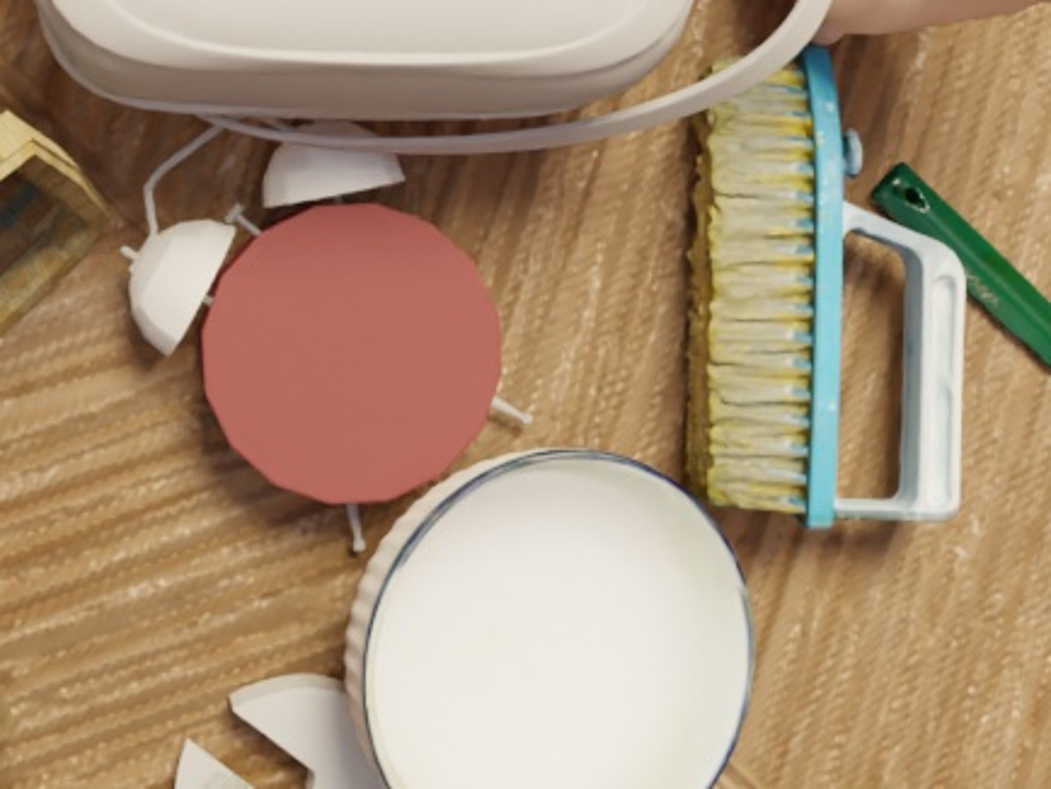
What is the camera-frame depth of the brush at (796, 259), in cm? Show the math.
Edge pixels: (823, 49), (814, 530)
Real size across the line of sight ≈ 13.8 cm
Size in pixels = sqrt((823 - 814)^2 + (530 - 49)^2) = 481 px
Focal length ≈ 2220 px
Depth = focal length * real size / size in pixels = 2220 * 13.8 / 481 = 63.7 cm
